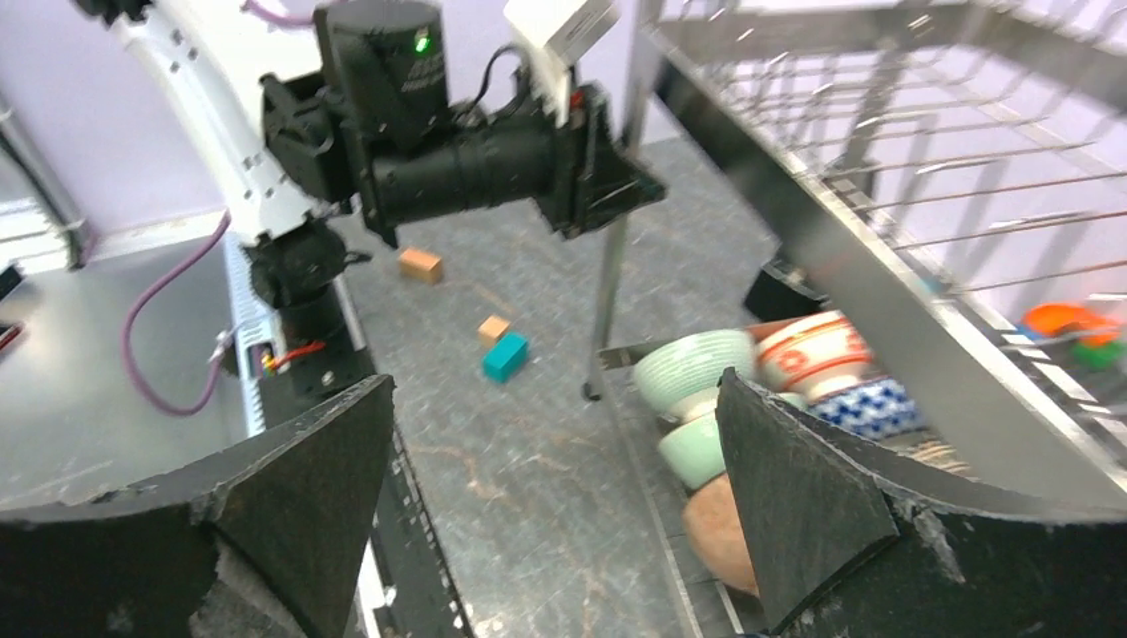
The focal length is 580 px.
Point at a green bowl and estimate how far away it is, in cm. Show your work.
Position in the image: (678, 371)
Opposite edges: (638, 389), (754, 344)
Size in the image = √((754 - 638)² + (389 - 344)²) = 124 px
Physical size ≈ 10.8 cm
Depth = focal length · physical size / size in the image = 580 · 10.8 / 124 = 50.5 cm
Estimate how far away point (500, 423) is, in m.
0.568
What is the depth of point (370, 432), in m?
0.129
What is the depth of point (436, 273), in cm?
71.5
